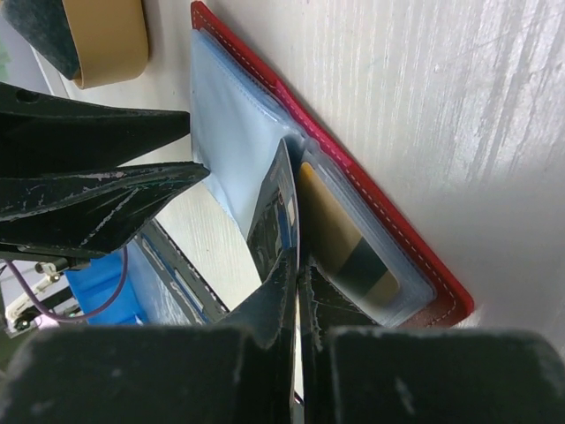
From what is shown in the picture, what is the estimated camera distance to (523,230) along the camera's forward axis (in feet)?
0.279

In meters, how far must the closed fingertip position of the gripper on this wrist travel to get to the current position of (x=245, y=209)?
0.049

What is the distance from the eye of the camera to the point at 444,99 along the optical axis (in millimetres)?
90

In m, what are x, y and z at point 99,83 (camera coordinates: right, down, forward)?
(-0.113, -0.080, 0.242)

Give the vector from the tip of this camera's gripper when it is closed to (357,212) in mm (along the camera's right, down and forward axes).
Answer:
(17, -17, -31)

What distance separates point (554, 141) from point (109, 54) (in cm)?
22.9

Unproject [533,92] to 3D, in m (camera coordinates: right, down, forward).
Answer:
(0.050, -0.024, 0.073)

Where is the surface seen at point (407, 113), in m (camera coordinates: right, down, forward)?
(0.034, -0.026, 0.101)

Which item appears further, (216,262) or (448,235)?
(216,262)

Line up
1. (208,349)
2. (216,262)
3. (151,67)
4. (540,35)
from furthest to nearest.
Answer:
1. (216,262)
2. (151,67)
3. (540,35)
4. (208,349)

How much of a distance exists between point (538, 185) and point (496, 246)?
0.78 inches

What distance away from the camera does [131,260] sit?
2.394 ft

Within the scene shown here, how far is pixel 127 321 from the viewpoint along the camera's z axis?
94.0cm

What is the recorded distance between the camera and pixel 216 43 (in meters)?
0.157

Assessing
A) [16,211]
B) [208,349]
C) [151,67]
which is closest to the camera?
[208,349]

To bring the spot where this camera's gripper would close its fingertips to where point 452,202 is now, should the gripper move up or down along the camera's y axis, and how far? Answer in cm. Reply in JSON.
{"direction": "up", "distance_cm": 2.0}

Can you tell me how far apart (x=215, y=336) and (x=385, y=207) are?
0.301 ft

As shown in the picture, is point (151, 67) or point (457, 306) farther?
point (151, 67)

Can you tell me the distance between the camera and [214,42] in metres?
0.156

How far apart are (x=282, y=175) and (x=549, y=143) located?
88 millimetres

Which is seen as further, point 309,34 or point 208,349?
point 309,34

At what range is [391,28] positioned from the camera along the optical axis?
95mm

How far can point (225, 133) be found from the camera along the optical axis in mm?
174

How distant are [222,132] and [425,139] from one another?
0.103 m

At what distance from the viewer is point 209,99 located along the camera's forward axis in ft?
0.563

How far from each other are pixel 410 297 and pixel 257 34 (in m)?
0.109

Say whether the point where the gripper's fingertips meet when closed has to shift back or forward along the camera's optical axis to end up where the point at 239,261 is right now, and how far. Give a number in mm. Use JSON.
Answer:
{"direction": "forward", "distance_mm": 103}
